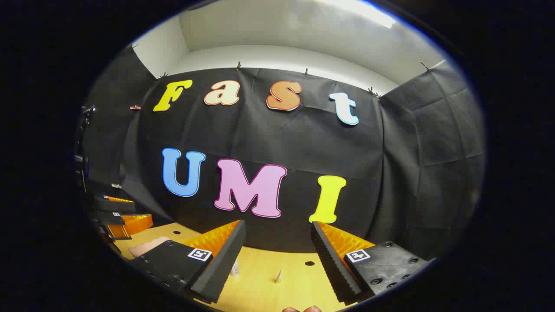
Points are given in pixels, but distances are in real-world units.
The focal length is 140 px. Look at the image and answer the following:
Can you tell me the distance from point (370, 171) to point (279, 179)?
555mm

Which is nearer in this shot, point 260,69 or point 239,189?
point 239,189

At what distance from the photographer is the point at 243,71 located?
846 millimetres

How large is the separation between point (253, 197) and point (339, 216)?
483 mm

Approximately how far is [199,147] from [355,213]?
3.258 feet

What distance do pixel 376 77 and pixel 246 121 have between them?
1.563m

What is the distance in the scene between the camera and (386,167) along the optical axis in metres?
0.682

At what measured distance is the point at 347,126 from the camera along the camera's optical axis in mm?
750

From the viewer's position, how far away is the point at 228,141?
702mm

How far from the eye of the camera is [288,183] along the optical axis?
26.64 inches

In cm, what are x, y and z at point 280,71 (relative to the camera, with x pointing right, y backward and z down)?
(1.6, -86.7, -77.4)

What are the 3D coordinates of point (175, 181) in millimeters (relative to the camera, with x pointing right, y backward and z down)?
(-598, -634, 143)

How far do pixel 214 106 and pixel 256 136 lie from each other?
0.363 m

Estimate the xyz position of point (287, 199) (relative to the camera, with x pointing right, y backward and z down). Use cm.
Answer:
(4.5, -66.5, 22.9)

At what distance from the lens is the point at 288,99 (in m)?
0.774

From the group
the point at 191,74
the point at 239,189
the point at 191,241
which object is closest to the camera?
the point at 191,241

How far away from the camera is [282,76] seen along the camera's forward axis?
33.20 inches

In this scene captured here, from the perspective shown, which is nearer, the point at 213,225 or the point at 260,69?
the point at 213,225

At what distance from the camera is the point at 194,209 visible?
0.655 m

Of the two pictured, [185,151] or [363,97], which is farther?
[363,97]

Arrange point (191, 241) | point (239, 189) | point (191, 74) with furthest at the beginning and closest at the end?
point (191, 74), point (239, 189), point (191, 241)

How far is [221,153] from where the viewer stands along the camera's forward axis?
688 mm

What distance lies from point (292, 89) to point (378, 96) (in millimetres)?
864
